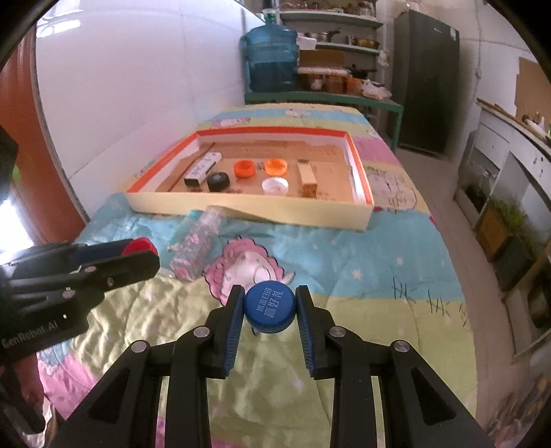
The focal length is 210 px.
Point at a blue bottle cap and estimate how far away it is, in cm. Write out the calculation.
Location: (270, 304)
Edges: (270, 280), (270, 333)
Apparent size = 333 - 280 = 53 px
Actual size: about 3.0 cm
Depth = focal length * actual size / apparent size = 210 * 3.0 / 53 = 11.9 cm
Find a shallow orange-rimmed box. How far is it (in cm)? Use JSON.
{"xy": [278, 209], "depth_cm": 20.6}
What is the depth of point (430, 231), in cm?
19.9
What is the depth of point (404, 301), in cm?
14.6
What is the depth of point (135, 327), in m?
0.141
